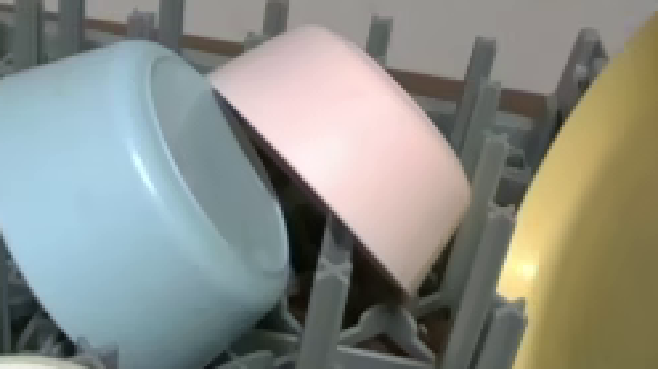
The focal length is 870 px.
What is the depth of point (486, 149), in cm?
34.0
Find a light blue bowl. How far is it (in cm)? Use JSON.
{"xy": [133, 208], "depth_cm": 24.1}
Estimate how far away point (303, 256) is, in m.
0.358
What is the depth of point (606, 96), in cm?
35.6
